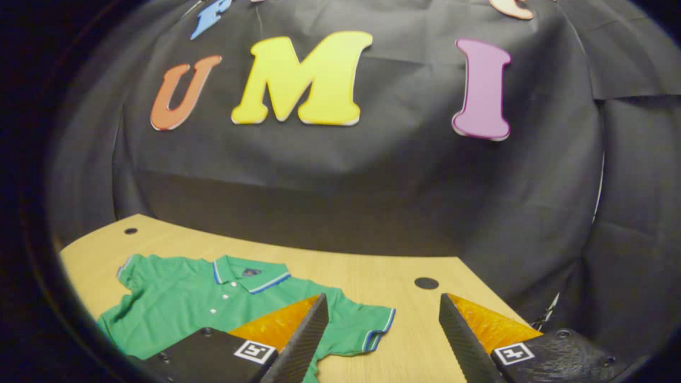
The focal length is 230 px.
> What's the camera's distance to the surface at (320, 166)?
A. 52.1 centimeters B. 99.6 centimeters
A. 52.1 centimeters
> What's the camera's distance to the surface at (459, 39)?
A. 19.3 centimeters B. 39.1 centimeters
B. 39.1 centimeters
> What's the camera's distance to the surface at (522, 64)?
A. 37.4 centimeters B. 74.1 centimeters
A. 37.4 centimeters
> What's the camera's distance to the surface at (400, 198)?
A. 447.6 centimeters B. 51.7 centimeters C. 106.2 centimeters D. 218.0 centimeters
B. 51.7 centimeters
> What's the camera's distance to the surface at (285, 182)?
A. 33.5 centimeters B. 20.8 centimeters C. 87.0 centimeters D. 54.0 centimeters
D. 54.0 centimeters
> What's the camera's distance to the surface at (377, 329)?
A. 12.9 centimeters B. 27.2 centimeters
B. 27.2 centimeters
